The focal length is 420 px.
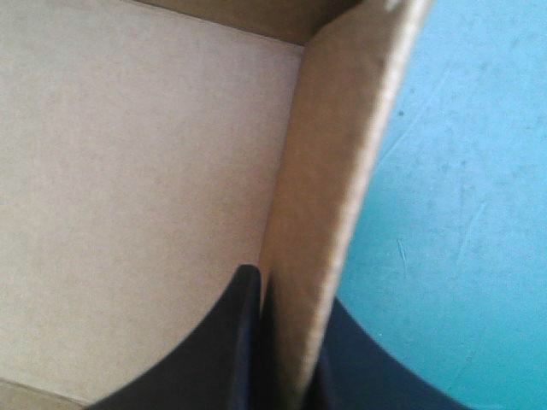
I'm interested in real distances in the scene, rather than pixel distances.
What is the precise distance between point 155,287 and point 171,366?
11.9 centimetres

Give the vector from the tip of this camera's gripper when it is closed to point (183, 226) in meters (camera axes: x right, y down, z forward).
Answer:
(-0.039, -0.015, 0.056)

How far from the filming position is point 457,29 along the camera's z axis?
15.9 cm

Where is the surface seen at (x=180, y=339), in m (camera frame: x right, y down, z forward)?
(-0.040, 0.068, 0.187)

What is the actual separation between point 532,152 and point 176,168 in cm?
14.0

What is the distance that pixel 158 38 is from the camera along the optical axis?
0.548 ft

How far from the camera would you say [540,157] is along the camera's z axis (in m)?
0.164

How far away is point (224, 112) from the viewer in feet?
0.557

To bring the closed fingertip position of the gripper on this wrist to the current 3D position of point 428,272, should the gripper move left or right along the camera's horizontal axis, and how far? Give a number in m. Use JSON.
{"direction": "right", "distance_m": 0.063}

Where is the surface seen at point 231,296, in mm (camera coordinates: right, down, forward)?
(-10, 26, 98)

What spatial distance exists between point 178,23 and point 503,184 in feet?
0.465

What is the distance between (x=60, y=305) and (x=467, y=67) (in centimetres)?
19.6

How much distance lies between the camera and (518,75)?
0.160 meters

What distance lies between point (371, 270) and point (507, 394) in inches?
3.10

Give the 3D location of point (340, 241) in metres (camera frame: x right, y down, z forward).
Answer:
(0.012, 0.010, 0.077)

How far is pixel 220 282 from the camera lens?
0.181 meters

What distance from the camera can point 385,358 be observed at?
7.5cm

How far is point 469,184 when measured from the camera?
0.168 m

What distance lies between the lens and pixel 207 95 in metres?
0.169

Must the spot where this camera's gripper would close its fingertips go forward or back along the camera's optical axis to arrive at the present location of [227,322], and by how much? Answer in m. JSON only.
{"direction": "back", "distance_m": 0.035}

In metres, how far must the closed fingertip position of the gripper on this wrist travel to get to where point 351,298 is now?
0.067
